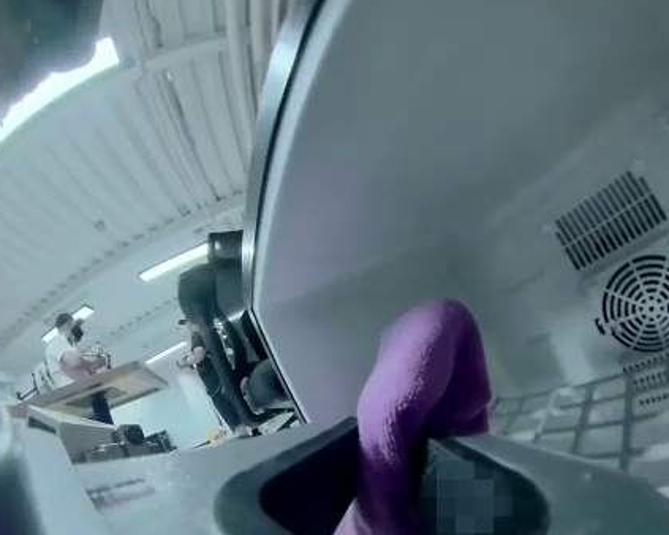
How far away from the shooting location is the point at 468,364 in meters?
0.089

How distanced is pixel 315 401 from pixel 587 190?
10.33 inches

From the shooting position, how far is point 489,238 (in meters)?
0.203

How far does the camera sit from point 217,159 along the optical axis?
255.5 centimetres

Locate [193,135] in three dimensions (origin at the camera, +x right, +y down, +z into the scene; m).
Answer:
(-1.415, -1.306, 2.175)

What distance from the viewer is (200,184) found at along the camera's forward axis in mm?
2714

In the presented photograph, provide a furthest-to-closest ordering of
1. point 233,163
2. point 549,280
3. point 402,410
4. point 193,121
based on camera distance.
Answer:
point 233,163
point 193,121
point 549,280
point 402,410

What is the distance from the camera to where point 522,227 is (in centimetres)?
17.1

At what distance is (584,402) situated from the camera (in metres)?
0.114

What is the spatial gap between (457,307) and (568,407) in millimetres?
184

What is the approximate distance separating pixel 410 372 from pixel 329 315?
0.381 ft

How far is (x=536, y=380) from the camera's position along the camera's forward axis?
0.170 metres

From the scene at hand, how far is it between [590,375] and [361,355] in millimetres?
212

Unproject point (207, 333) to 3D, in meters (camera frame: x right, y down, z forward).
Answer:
(-0.295, 0.142, 0.524)

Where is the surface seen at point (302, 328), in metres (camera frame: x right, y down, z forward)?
(-0.025, 0.046, 0.183)

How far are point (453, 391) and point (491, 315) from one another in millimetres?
170

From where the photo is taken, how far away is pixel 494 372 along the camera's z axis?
0.688ft

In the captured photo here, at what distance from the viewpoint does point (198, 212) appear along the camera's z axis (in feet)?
9.837

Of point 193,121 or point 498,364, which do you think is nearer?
point 498,364

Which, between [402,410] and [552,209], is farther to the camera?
[552,209]

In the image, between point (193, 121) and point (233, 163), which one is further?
point (233, 163)

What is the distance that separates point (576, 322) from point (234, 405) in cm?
63.6

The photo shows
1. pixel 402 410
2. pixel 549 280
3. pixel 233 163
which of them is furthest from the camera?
pixel 233 163
